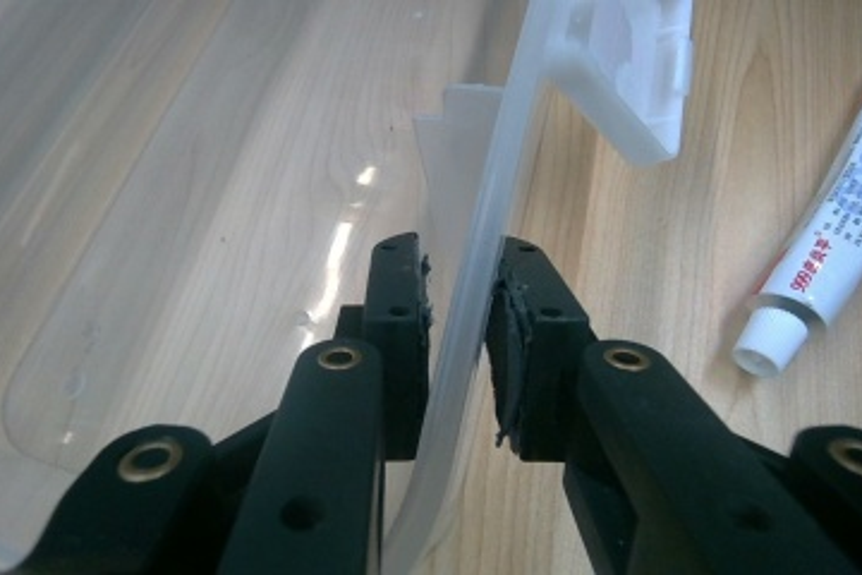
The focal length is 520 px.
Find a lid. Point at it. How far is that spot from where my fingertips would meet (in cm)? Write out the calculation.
Where the fingertips would meet: at (463, 317), depth ≈ 11.2 cm
Lid: at (774, 334), depth ≈ 14.9 cm
Forward = object depth - fingertip depth = 14.9 - 11.2 = 3.7 cm
Right of the fingertips ≈ 9.4 cm
Down from the fingertips ≈ 0.7 cm
Distance = √(forward² + right² + down²) = √(3.7² + 9.4² + 0.7²) = 10.1 cm
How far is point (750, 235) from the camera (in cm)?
17.9
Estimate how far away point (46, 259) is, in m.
0.221
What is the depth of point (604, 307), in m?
0.176
